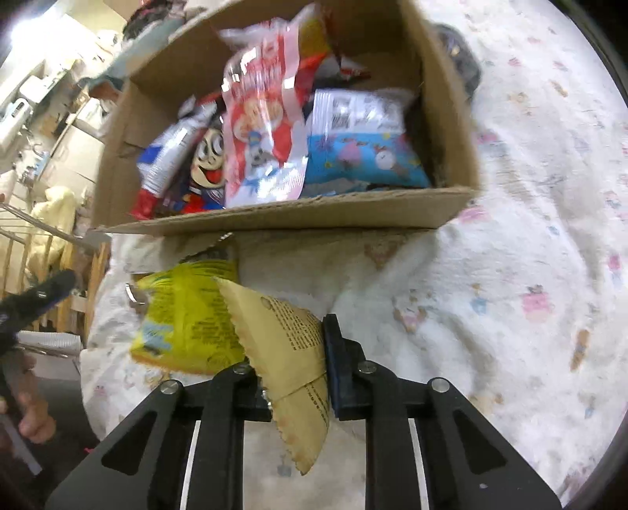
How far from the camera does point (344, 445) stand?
0.371ft

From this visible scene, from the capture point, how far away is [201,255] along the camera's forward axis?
165mm

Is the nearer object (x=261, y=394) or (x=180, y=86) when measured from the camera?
(x=261, y=394)

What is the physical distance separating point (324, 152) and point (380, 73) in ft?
0.41

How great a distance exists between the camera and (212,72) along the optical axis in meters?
0.19

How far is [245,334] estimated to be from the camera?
0.07 m

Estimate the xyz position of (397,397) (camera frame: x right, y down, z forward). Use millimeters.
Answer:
(29, 42, 62)

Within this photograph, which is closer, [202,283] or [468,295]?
[468,295]

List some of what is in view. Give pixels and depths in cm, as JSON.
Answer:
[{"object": "tan snack packet", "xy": [286, 341], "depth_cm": 8.1}, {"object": "yellow packet", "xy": [188, 314], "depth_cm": 13.6}]

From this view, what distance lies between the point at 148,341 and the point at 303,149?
0.479ft

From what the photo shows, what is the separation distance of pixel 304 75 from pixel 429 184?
94 mm

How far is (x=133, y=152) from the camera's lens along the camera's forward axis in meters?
0.20

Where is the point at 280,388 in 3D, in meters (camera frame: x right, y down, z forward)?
(-0.007, 0.038, 0.065)

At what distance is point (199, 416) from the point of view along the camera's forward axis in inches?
2.55

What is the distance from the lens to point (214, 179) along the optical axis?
5.63 inches

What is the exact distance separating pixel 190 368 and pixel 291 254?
0.349 feet

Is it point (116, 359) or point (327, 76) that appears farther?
point (116, 359)

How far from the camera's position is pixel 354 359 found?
0.09m
